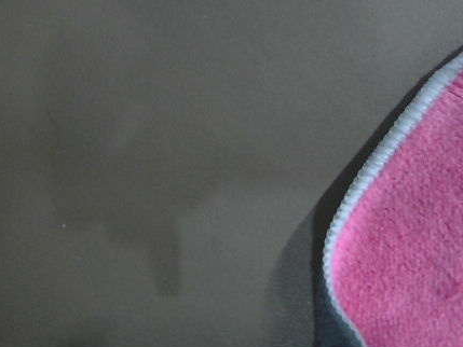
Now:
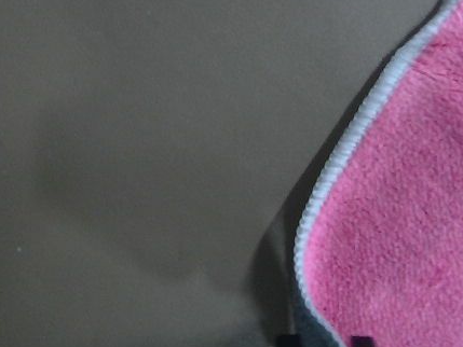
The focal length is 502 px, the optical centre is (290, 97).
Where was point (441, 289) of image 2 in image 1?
[457, 301]
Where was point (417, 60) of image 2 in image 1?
[453, 83]
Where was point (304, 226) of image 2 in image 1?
[334, 229]
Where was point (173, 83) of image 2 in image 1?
[221, 84]
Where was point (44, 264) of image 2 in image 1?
[85, 242]
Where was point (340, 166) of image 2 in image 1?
[372, 176]
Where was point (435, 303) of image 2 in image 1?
[450, 314]
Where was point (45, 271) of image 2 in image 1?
[85, 248]
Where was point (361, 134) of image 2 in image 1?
[394, 147]
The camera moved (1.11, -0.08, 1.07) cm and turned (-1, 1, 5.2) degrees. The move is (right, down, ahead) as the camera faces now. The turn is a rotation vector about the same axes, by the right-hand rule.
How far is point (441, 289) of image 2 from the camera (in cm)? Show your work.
Match in image 1: (457, 301)
Lens distortion: small
With the camera's turn undone = (457, 301) rotated by (1, -1, -5.2) degrees = (463, 274)
Parallax in x = 463 − 441 = 22 px
Pixels from centre = 463 − 290 = 173 px
Depth = (focal length × move right − pixels from centre × move ahead) / parallax = (502 × 1.11 − 173 × 1.07) / 22 = (557.22 − 185.11) / 22 = 372.11 / 22 = 16.9 cm
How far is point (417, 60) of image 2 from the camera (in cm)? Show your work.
Match in image 1: (453, 83)
Lens distortion: small
With the camera's turn undone = (453, 83) rotated by (1, -1, -5.2) degrees = (441, 60)
Parallax in x = 441 − 417 = 24 px
Pixels from centre = 441 − 290 = 151 px
Depth = (focal length × move right − pixels from centre × move ahead) / parallax = (502 × 1.11 − 151 × 1.07) / 24 = (557.22 − 161.57) / 24 = 395.65 / 24 = 16.5 cm
